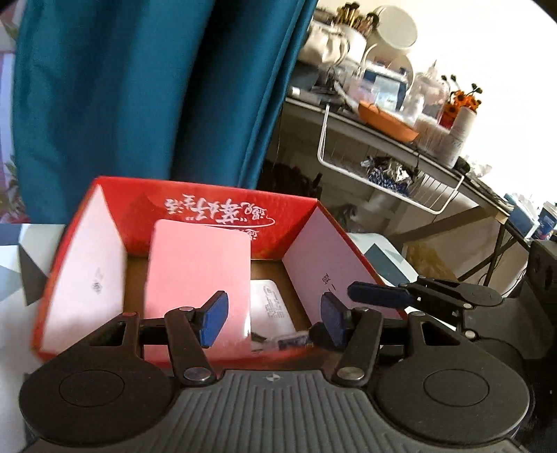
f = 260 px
Operator: How far does the camera sit from the teal curtain at <139, 87>? Answer in m. Tell me briefly.
Robot: It's about 0.243 metres away.
Operator: What depth does the camera see the pink flat case at <198, 275> at? Answer in m. Tell me briefly.
Robot: It's 0.253 metres away.
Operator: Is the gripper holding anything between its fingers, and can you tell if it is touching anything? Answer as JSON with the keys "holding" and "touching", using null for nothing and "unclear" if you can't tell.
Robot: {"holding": null, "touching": "unclear"}
Operator: Tell me the distance from the viewpoint to the spot at <479, 135>. Answer in m. Tell me briefly.
Robot: Maybe 0.827 metres.
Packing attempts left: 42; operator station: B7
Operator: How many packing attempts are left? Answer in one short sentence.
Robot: There are 42 packing attempts left.
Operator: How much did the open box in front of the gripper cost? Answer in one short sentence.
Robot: I can't tell what the box cost from the photo.
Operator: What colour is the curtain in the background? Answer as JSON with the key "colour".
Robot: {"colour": "teal"}
Operator: How much distance separates the camera from the spot at <375, 120>? Answer in m. Tell me briefly.
Robot: I'd estimate 0.456 metres.
